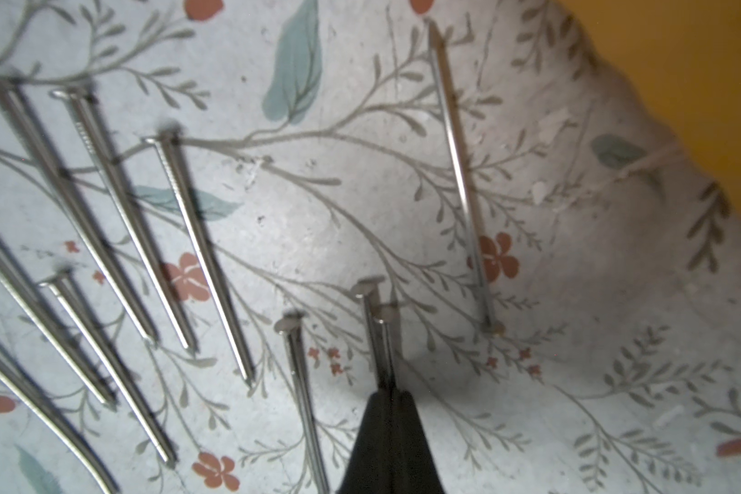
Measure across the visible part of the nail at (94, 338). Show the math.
Real size ≈ 6.9 cm
Endpoints: (52, 277), (173, 451)
Apparent size = √((173 − 52)² + (451 − 277)²) = 212 px
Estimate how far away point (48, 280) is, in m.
0.088
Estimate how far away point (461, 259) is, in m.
0.085
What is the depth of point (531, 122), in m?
0.074
